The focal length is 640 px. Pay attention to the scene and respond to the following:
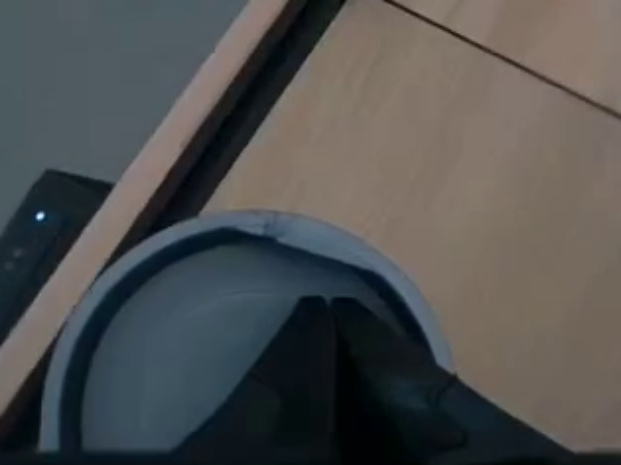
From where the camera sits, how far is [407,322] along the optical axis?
0.11 metres

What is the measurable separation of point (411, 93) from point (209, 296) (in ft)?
0.34

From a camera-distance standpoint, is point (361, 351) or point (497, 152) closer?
point (361, 351)

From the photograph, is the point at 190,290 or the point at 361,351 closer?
the point at 361,351

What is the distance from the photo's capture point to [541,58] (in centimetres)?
19.6

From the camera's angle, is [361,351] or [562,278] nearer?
[361,351]

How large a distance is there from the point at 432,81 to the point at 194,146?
0.08 m

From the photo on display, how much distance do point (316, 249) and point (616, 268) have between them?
0.11 metres

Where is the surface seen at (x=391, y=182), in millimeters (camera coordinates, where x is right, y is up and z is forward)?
(23, 15, 186)

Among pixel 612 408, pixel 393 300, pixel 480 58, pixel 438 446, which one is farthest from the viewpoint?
pixel 480 58

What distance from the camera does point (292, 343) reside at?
0.282 ft

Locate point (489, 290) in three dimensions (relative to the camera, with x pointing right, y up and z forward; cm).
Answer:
(4.9, -1.6, 17.9)

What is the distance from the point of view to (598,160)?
18.8 cm

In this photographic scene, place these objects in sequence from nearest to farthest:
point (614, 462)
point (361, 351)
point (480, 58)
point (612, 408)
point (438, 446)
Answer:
point (614, 462) < point (438, 446) < point (361, 351) < point (612, 408) < point (480, 58)

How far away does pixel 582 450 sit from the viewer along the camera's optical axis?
0.557 feet

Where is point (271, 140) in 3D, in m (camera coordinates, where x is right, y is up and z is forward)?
(-0.012, 0.027, 0.190)

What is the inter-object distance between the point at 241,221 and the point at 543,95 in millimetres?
118

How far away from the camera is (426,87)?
0.635 ft

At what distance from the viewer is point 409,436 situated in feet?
0.21

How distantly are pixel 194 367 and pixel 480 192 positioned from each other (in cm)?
10.4

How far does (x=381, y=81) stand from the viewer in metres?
0.19

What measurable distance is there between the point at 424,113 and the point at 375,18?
3.5 centimetres

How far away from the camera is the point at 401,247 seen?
18.2 centimetres
